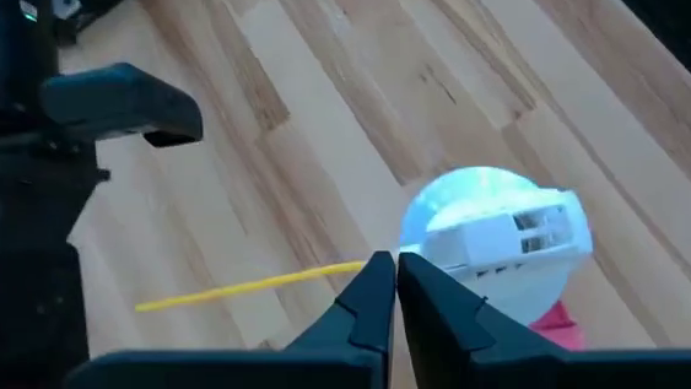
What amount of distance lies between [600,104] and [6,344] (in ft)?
1.277

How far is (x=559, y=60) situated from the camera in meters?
0.311

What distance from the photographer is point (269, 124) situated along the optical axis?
365 millimetres

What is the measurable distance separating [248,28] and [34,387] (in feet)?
1.064

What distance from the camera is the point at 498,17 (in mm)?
330

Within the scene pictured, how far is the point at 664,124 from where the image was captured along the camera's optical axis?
284mm

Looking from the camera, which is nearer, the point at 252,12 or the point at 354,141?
the point at 354,141

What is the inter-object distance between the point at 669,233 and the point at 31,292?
1.263 ft

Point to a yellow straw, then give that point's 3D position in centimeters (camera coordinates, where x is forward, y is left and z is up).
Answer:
(250, 285), at (34.1, 8.0, -7.8)

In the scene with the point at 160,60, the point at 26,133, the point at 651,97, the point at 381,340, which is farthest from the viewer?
the point at 160,60

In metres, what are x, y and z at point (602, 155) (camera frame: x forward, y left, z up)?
(0.291, -0.195, 0.030)

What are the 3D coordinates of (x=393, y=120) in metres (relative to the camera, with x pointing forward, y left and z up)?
(0.337, -0.041, 0.062)

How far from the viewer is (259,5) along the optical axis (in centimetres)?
39.1

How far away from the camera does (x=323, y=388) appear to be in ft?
0.113

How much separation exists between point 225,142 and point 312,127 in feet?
0.277

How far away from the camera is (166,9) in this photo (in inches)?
16.41

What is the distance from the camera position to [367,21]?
1.182ft

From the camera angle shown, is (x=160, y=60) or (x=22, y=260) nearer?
(x=22, y=260)
